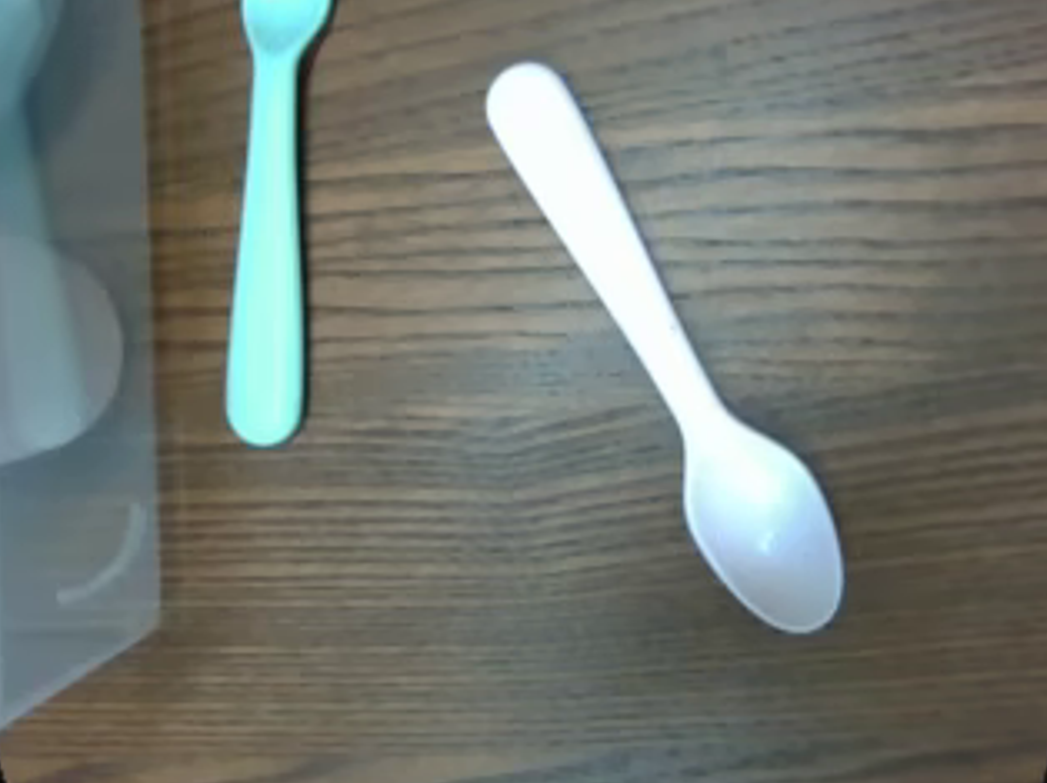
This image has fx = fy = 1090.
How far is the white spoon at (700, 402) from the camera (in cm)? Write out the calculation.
Physical size ≈ 15.8 cm
Endpoints: (532, 65), (813, 628)
Apparent size = √((813 − 532)² + (628 − 65)²) = 629 px
Distance = focal length × physical size ÷ apparent size = 1090 × 15.8 ÷ 629 = 27.4 cm
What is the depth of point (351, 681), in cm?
30.0
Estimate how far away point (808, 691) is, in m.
0.276
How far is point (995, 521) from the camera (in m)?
0.266
